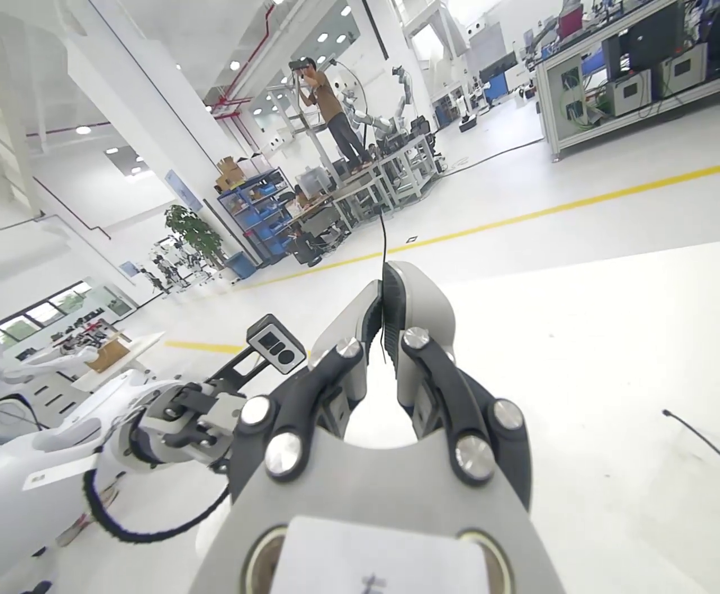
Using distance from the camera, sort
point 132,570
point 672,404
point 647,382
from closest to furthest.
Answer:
point 672,404 → point 647,382 → point 132,570

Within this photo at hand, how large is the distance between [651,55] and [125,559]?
5020 mm

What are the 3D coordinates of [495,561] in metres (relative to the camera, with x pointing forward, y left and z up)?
(0.045, -0.020, -0.051)

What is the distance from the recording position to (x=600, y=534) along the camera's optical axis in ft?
0.716

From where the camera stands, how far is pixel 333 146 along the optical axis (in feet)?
15.364

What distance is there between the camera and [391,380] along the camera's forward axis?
1.542 ft

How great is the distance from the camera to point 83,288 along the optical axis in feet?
16.463

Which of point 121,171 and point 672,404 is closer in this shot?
point 672,404

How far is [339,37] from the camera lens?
17.454ft

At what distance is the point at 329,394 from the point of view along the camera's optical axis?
0.073 meters

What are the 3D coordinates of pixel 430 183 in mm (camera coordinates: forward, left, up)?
(4510, -871, 1703)

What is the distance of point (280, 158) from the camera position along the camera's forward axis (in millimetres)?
5510

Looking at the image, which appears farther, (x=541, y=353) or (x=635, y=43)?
(x=635, y=43)

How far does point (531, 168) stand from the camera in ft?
9.238

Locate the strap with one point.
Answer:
[385,242]

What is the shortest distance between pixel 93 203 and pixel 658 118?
8965 mm

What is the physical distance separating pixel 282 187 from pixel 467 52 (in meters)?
4.842

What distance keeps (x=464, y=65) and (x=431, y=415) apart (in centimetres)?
701.7
